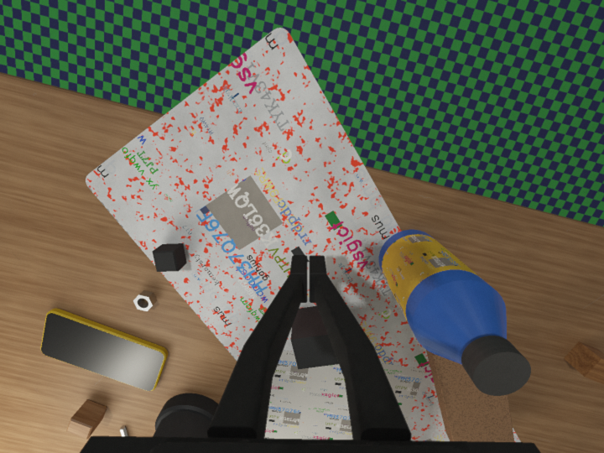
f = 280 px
please estimate depth for point (70,411)
Roughly is fine. Reply in plain English.
The distance between the camera and point (70,411) comes out to 387 mm.

please estimate depth for the phone seen at (102,350)
Roughly is fine. Reply in plain English.
The distance between the camera and the phone seen at (102,350) comes out to 342 mm.

please estimate depth for the bottle seen at (453,311)
Roughly is fine. Reply in plain English.
The distance between the camera and the bottle seen at (453,311) comes out to 178 mm.

please estimate depth for the nut seen at (143,304)
Roughly is fine. Reply in plain English.
The distance between the camera and the nut seen at (143,304) comes out to 325 mm.

please estimate depth for the block seen at (311,340)
Roughly is fine. Reply in plain English.
The distance between the camera and the block seen at (311,340) comes out to 274 mm.

please estimate depth for point (266,21)
Roughly is fine. Reply in plain English.
The distance between the camera and point (266,21) comes out to 987 mm.

